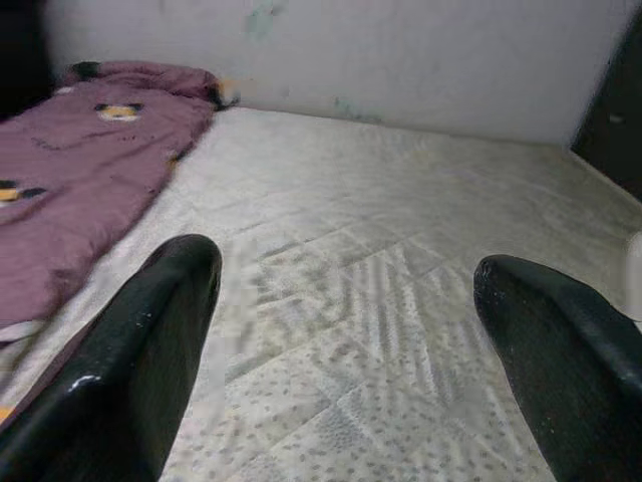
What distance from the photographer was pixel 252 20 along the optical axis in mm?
1259

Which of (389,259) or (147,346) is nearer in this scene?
(147,346)

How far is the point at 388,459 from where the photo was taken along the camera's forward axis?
43.7 cm

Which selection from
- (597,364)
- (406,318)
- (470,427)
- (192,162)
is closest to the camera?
(597,364)

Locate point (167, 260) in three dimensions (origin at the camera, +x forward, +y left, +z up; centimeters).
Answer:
(8.3, 3.1, -0.4)

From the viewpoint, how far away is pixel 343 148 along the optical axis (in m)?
1.162

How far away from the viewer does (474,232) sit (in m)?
0.859

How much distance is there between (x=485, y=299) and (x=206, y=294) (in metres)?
0.066

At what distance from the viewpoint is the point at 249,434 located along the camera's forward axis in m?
0.443

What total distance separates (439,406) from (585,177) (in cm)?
103.4

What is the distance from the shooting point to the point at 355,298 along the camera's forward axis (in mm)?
644

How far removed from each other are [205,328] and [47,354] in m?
0.526

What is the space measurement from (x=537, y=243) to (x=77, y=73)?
54.78 inches

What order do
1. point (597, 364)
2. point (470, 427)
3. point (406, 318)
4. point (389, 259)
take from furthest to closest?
point (389, 259) > point (406, 318) > point (470, 427) > point (597, 364)

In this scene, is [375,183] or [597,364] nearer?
[597,364]

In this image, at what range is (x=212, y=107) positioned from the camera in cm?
124.6

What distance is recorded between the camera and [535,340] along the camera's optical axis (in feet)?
0.249

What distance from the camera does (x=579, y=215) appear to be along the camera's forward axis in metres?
0.990

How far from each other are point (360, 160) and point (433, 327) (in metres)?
0.610

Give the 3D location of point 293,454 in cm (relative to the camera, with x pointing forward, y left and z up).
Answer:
(43.1, 3.0, -22.8)

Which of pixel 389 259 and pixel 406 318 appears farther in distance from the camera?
pixel 389 259

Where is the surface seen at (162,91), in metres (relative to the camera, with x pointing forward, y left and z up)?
(1.240, 0.489, 0.455)

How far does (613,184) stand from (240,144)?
107.8 centimetres
